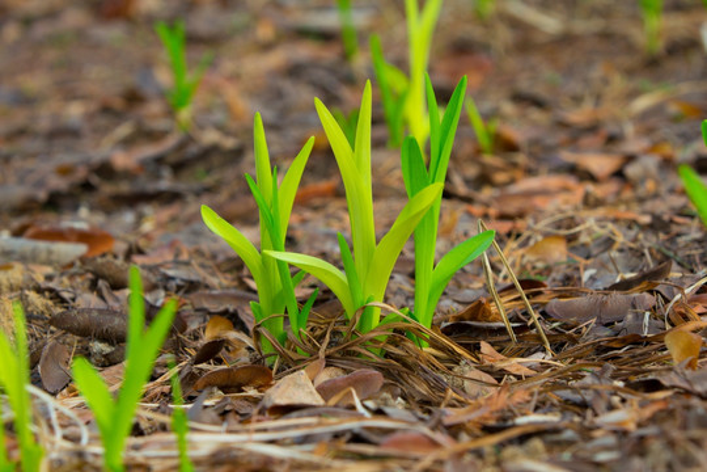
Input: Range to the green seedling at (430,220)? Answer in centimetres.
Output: ~48.2 centimetres.
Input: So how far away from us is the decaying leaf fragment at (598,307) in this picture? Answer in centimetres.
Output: ~52.4 centimetres.
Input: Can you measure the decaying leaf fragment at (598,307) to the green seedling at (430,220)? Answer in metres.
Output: ~0.101 metres.
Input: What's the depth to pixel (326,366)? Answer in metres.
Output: ~0.491 metres.
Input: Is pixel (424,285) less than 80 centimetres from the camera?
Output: Yes.
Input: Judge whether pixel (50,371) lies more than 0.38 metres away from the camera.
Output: Yes.
